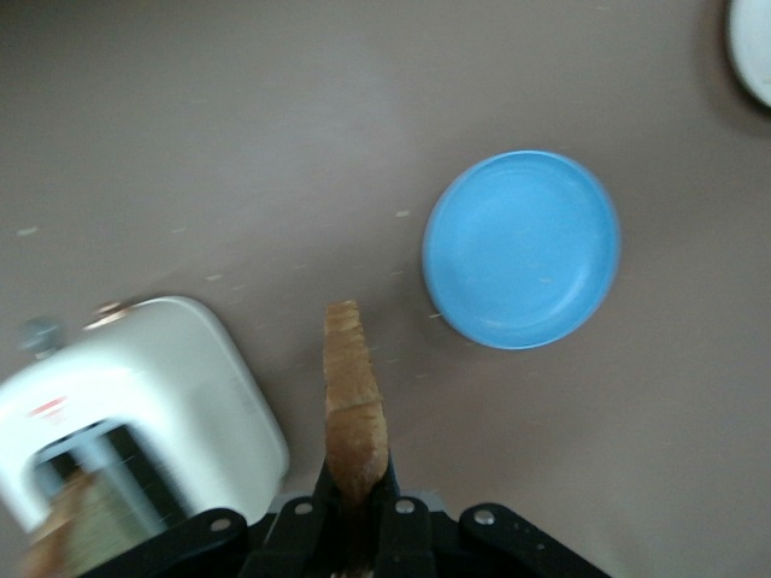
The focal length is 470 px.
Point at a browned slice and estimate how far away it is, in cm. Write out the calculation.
Location: (357, 436)
Opposite edges: (326, 405), (380, 403)
Size in the image = √((380 - 326)² + (405 - 403)²) = 54 px
True size ≈ 1.6 cm
Distance from the camera = focal length · true size / size in the image = 470 · 1.6 / 54 = 13.9 cm
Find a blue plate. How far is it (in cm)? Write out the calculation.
Location: (523, 246)
Opposite edges: (423, 249), (619, 249)
Size in the image = 619 - 423 = 196 px
True size ≈ 20.5 cm
Distance from the camera = focal length · true size / size in the image = 470 · 20.5 / 196 = 49.2 cm
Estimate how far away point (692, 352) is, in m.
0.54
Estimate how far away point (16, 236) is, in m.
0.43
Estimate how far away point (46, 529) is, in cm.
27.8
